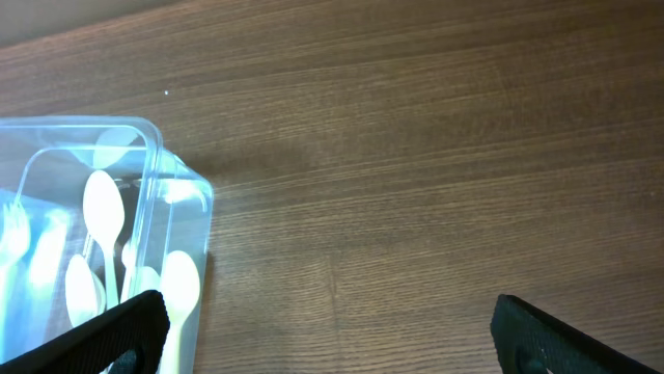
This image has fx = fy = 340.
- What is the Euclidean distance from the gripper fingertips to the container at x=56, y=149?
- 254 millimeters.
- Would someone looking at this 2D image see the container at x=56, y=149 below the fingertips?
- No.
